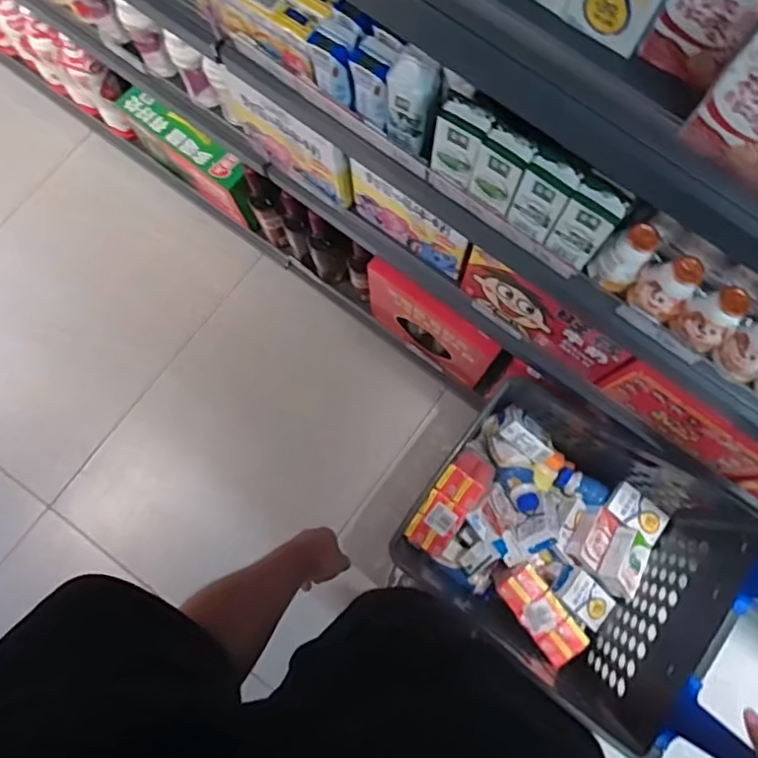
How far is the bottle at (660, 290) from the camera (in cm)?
66.4
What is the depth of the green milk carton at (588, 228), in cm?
65.9
